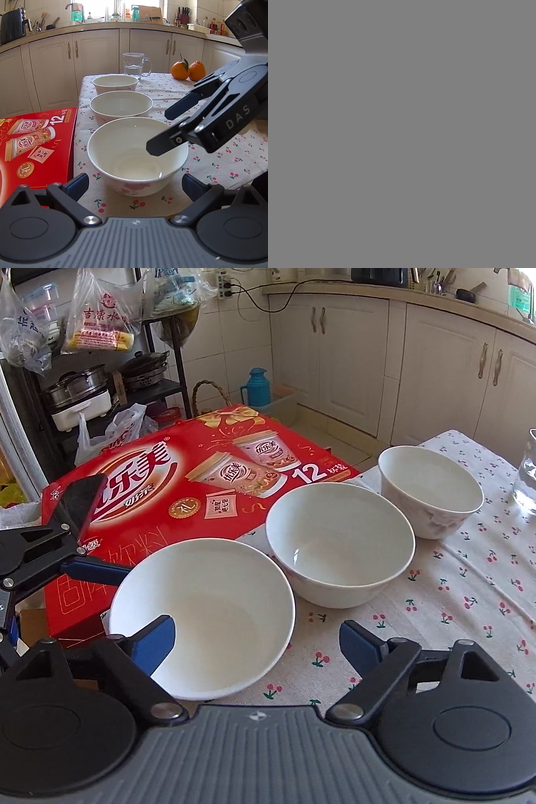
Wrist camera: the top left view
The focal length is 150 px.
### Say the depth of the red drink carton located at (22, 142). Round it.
28 centimetres.

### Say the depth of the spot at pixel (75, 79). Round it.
115 centimetres.

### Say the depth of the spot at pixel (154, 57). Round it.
122 centimetres.

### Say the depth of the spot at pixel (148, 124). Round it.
20 centimetres.

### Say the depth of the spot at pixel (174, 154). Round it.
17 centimetres.

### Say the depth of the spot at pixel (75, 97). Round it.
124 centimetres.

